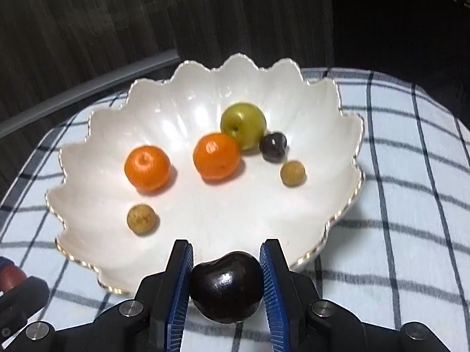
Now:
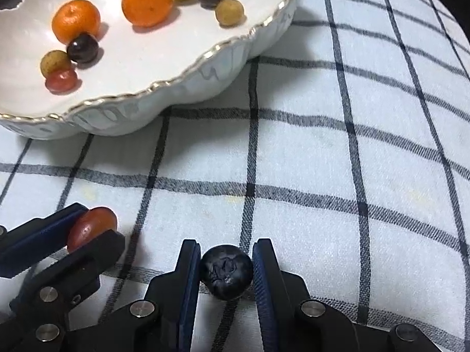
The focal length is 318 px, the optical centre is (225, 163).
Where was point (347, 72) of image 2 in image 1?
[392, 230]
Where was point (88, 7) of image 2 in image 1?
[159, 156]
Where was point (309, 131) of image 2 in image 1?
[362, 289]
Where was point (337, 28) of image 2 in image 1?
[382, 182]
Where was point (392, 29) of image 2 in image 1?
[428, 176]
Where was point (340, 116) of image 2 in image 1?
[386, 274]
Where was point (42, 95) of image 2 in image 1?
[124, 242]
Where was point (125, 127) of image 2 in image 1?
hidden
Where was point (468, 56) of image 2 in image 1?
out of view
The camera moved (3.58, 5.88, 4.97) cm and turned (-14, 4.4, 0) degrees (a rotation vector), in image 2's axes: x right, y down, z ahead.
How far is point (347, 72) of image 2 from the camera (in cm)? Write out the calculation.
In image 1: (392, 230)
Lens distortion: too large to triangulate
Estimated depth ≈ 20.1 cm
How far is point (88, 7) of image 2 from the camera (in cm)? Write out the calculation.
In image 1: (159, 156)
Lens distortion: too large to triangulate
Estimated depth ≈ 23.7 cm
